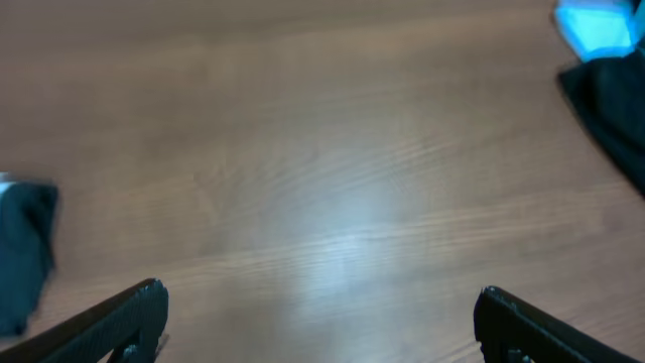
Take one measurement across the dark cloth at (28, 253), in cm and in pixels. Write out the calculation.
Real size ≈ 15.9 cm
Opposite edges: (28, 183), (28, 315)
Size in the image = 315 - 183 = 132 px
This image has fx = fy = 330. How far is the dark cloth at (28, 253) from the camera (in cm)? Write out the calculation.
Depth = focal length * real size / size in the image = 330 * 15.9 / 132 = 39.8 cm
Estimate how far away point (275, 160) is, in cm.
49.0
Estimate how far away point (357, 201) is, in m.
0.479
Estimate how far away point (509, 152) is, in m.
0.521
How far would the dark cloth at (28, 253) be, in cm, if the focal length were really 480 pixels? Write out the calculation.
Depth = focal length * real size / size in the image = 480 * 15.9 / 132 = 57.8 cm
